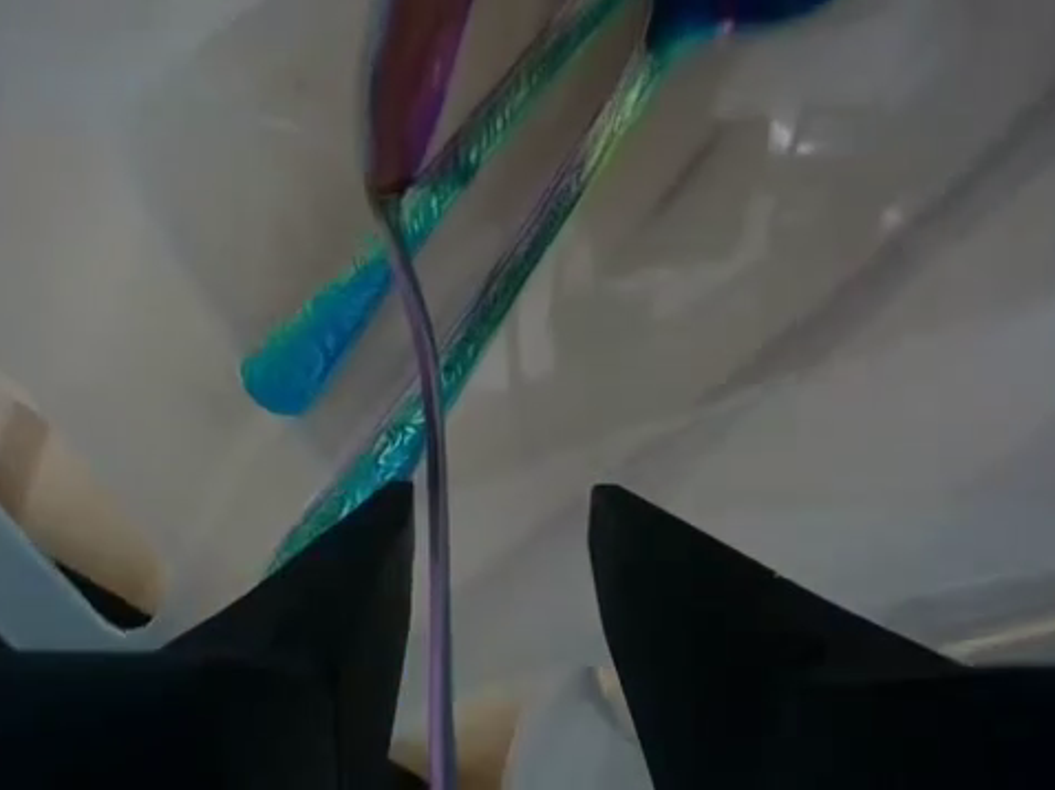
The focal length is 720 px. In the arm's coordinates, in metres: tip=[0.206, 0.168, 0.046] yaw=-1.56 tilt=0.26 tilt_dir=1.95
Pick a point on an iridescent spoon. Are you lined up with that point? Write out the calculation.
Iridescent spoon: at (290, 369)
Going straight down, the gripper lands at: (556, 376)
Gap right in the picture: about -0.063 m
Gap up in the picture: about -0.002 m
Picture right, in the arm's axes = (cos(yaw), sin(yaw)) = (cos(-1.56), sin(-1.56)) = (0.011, -1.000)
Picture up, in the arm's axes = (-sin(yaw), cos(yaw)) = (1.000, 0.011)
Move = gap right * picture right + gap up * picture up = -0.063 * (0.011, -1.000) + (-0.002) * (1.000, 0.011) = (-0.003, 0.063) m
Goal = tip + move = (0.206, 0.168) + (-0.003, 0.063) = (0.203, 0.231) m
Length of the move = sqrt((-0.003)^2 + 0.063^2) = 0.063 m
Lined up (within 0.02 m)? 0.063 >= 0.02, so no
